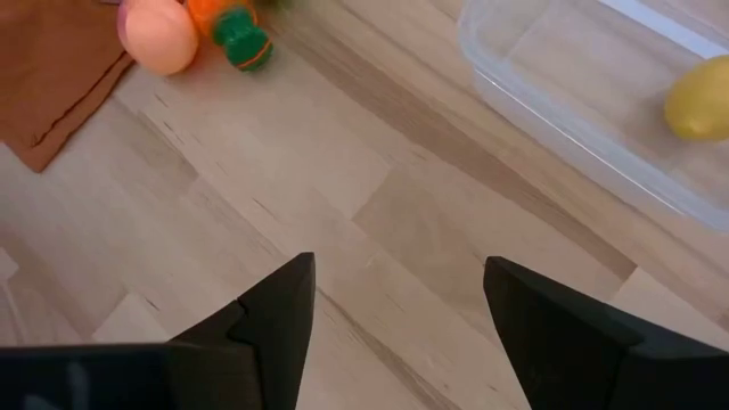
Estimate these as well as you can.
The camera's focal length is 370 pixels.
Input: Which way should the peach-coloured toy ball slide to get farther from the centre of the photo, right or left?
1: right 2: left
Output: 2
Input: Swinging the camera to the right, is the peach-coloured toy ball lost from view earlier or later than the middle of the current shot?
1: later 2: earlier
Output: 2
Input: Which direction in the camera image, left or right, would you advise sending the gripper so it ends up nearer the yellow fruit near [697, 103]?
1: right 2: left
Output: 1
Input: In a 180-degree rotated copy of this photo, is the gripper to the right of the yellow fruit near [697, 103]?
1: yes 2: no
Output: 1
